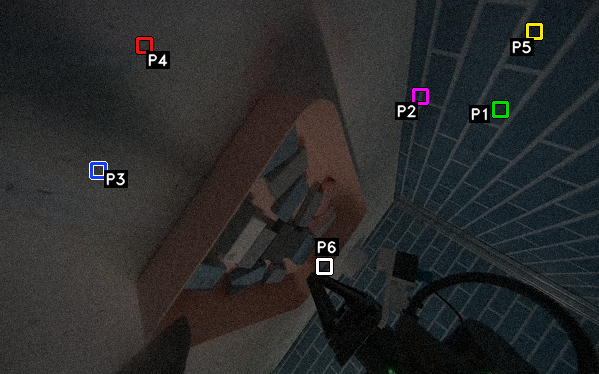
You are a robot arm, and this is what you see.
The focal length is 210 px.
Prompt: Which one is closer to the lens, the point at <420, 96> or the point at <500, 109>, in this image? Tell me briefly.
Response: The closer one is the point at <500, 109>.

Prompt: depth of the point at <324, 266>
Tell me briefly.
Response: The point at <324, 266> sits about 329 mm away.

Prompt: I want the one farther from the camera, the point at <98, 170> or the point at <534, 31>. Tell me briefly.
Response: the point at <534, 31>

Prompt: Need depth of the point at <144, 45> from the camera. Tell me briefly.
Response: Its depth is about 87 mm.

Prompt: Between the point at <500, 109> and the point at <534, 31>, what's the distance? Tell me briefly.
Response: Just about 103 mm.

